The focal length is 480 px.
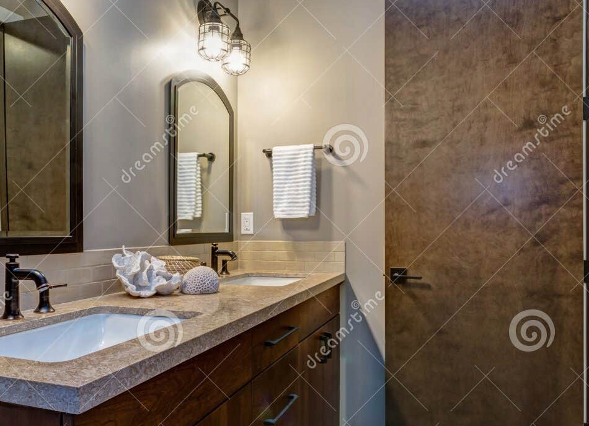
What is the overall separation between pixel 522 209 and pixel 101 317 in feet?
5.89

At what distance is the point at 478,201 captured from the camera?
226 cm

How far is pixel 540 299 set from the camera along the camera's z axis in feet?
7.05

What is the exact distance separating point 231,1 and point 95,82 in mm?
1373

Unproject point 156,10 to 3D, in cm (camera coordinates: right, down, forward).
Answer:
(-59, -85, 207)

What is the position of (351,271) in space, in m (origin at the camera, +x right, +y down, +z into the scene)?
(0.29, 0.32, 2.53)

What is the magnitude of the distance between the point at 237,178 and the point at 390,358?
1269 millimetres

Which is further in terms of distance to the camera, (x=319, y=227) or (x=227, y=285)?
(x=319, y=227)

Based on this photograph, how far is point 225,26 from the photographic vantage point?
94.4 inches

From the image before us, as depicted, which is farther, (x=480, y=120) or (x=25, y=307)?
(x=480, y=120)

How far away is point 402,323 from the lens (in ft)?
7.70

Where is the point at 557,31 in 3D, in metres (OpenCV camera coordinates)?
(1.10, -0.75, 2.22)

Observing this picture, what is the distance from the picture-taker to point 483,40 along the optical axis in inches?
91.4

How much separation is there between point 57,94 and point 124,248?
22.0 inches

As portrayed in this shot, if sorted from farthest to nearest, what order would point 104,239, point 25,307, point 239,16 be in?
point 239,16 > point 104,239 > point 25,307

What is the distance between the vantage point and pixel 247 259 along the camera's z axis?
270 centimetres

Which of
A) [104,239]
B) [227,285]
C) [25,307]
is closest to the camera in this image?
[25,307]

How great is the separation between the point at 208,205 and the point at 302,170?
0.52 meters

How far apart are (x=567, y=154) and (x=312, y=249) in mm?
1211

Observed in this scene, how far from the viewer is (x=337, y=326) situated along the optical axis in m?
2.46

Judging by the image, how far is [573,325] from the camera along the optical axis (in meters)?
2.10

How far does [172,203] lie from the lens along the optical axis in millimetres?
2103

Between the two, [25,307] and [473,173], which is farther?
[473,173]
